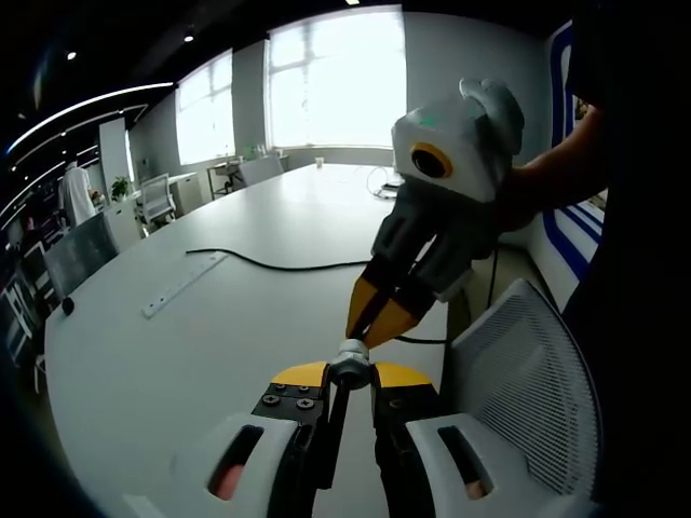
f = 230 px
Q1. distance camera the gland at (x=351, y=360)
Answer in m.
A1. 0.110 meters.

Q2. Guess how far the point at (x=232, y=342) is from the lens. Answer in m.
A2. 0.336 meters.

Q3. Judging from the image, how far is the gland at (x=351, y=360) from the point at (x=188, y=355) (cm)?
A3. 35.3 centimeters.

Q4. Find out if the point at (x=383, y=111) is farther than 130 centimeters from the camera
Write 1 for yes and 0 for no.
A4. 1

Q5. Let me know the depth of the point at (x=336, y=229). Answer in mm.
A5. 716 millimeters.

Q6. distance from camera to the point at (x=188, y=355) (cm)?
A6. 29.8 centimeters.

